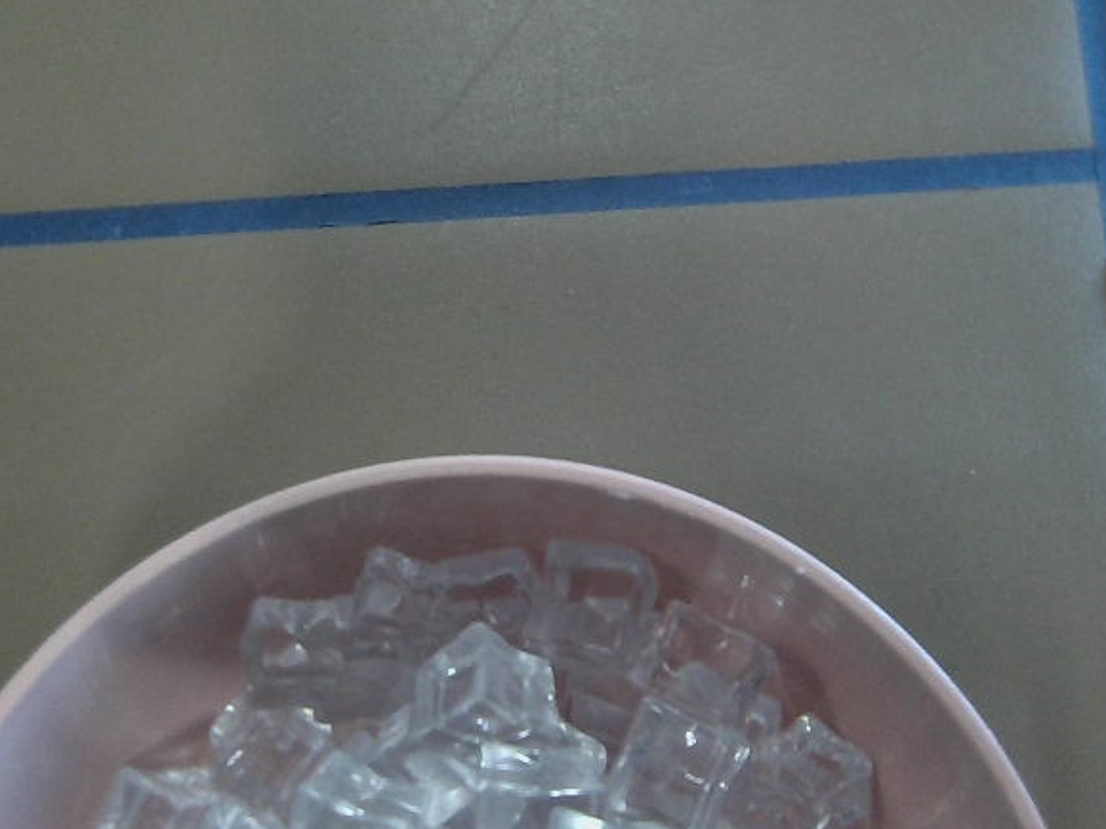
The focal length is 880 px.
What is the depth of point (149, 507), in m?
0.25
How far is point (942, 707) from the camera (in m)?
0.15
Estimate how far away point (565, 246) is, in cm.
25.5
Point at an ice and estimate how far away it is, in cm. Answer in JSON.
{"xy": [677, 761], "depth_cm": 18.3}
